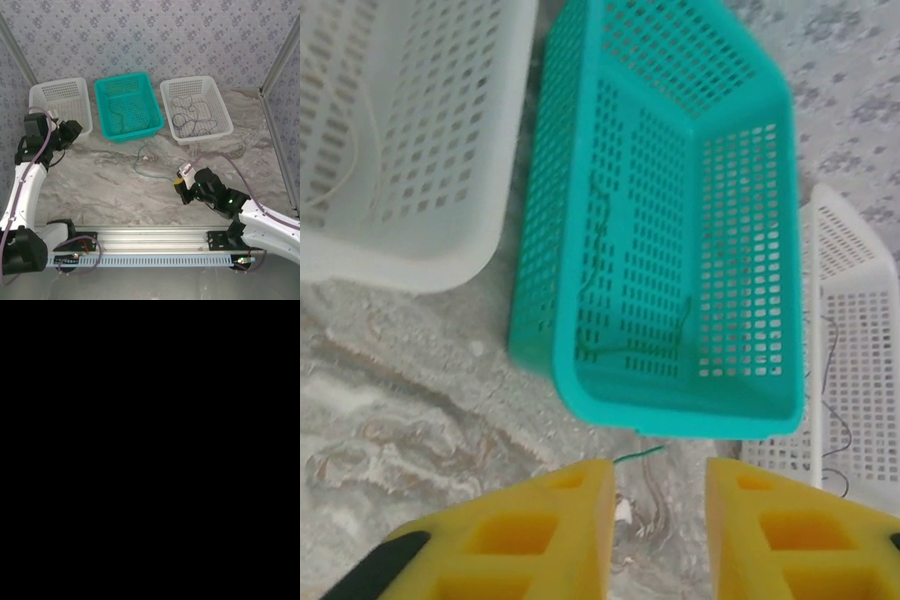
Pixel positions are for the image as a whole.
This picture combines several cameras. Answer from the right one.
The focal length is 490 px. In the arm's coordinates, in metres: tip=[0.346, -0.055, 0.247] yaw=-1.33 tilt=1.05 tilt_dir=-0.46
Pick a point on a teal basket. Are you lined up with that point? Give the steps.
Teal basket: pixel (747, 175)
Going straight down, the gripper lands at: (314, 456)
Gap right in the picture ≈ 0.311 m
Gap up in the picture ≈ 0.261 m
Picture right, in the arm's axes = (cos(yaw), sin(yaw)) = (cos(-1.33), sin(-1.33)) = (0.238, -0.971)
Picture up, in the arm's axes = (-sin(yaw), cos(yaw)) = (0.971, 0.238)
Move = gap right × picture right + gap up × picture up = 0.311 × (0.238, -0.971) + 0.261 × (0.971, 0.238) = (0.327, -0.240) m
Goal = tip + move = (0.346, -0.055) + (0.327, -0.240) = (0.673, -0.295) m
Length of the move = √(0.327² + (-0.240)²) = 0.406 m
Lined up (within 0.02 m)? 0.406 ≥ 0.02, so no
